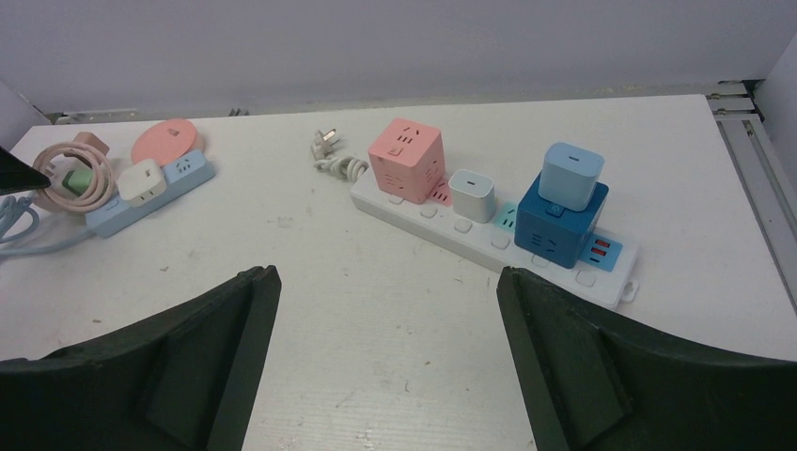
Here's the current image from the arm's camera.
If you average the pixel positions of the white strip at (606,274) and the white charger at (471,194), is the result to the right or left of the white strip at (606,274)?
left
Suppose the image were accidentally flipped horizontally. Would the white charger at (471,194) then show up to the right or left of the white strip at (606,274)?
right
